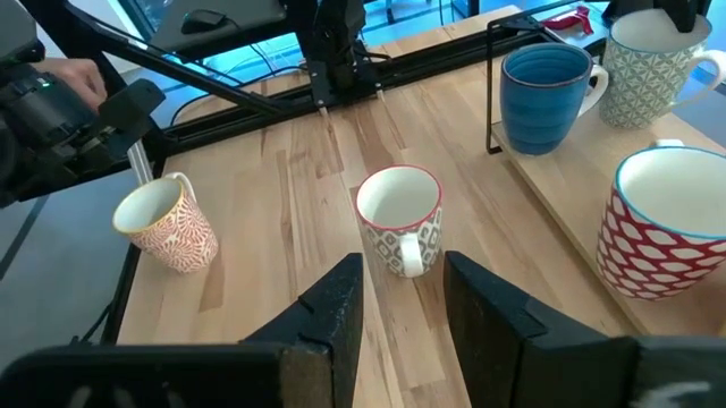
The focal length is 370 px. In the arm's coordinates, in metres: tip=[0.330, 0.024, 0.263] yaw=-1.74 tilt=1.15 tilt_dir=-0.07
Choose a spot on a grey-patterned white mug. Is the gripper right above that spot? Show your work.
Grey-patterned white mug: at (399, 193)
Going straight down, the gripper lands: below the picture
Gap right in the picture ~ -0.019 m
Gap up in the picture ~ 0.222 m
Picture right, in the arm's axes = (cos(yaw), sin(yaw)) = (cos(-1.74), sin(-1.74)) = (-0.168, -0.986)
Picture up, in the arm's axes = (-sin(yaw), cos(yaw)) = (0.986, -0.168)
Move = gap right * picture right + gap up * picture up = -0.019 * (-0.168, -0.986) + 0.222 * (0.986, -0.168) = (0.222, -0.019) m
Goal = tip + move = (0.330, 0.024) + (0.222, -0.019) = (0.552, 0.005) m
Length of the move = sqrt(0.222**2 + (-0.019)**2) = 0.223 m
Lined up (within 0.02 m)? 0.223 >= 0.02, so no
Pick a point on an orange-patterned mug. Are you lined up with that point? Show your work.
Orange-patterned mug: at (175, 243)
Going straight down, the gripper lands: below the picture
Gap right in the picture ~ -0.288 m
Gap up in the picture ~ 0.206 m
Picture right, in the arm's axes = (cos(yaw), sin(yaw)) = (cos(-1.74), sin(-1.74)) = (-0.168, -0.986)
Picture up, in the arm's axes = (-sin(yaw), cos(yaw)) = (0.986, -0.168)
Move = gap right * picture right + gap up * picture up = -0.288 * (-0.168, -0.986) + 0.206 * (0.986, -0.168) = (0.252, 0.249) m
Goal = tip + move = (0.330, 0.024) + (0.252, 0.249) = (0.582, 0.273) m
Length of the move = sqrt(0.252**2 + 0.249**2) = 0.354 m
Lined up (within 0.02 m)? 0.354 >= 0.02, so no
